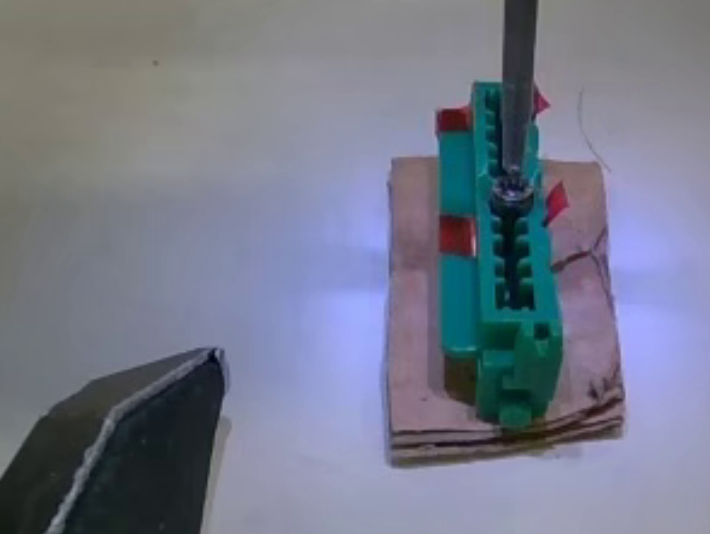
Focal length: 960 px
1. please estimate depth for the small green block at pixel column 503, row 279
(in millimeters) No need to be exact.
100 mm
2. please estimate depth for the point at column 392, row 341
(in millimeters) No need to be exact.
108 mm
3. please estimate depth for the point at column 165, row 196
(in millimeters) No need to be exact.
131 mm
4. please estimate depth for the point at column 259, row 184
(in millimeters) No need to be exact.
132 mm
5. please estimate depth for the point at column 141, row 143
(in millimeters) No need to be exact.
140 mm
